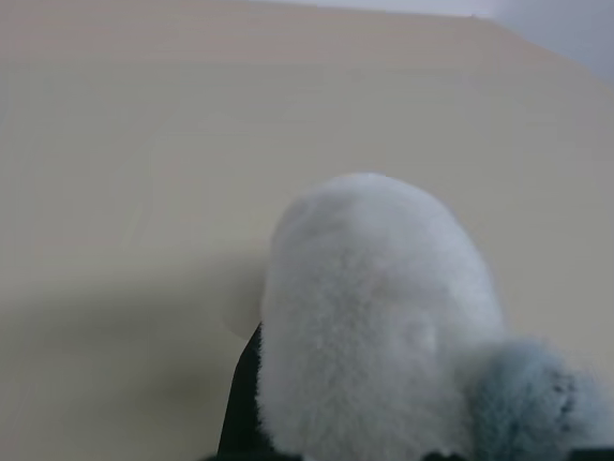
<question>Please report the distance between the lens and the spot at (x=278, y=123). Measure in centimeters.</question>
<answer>Approx. 29.4 cm</answer>
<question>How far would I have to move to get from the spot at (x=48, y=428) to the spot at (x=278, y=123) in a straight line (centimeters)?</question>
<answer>Approx. 21.9 cm</answer>
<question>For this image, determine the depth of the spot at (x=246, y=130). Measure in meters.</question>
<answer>Approx. 0.281 m</answer>
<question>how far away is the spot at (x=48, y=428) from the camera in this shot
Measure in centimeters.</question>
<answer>Approx. 13.6 cm</answer>
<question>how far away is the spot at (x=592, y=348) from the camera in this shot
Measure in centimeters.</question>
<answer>Approx. 20.2 cm</answer>
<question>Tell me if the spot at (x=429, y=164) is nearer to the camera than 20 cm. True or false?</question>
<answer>False</answer>
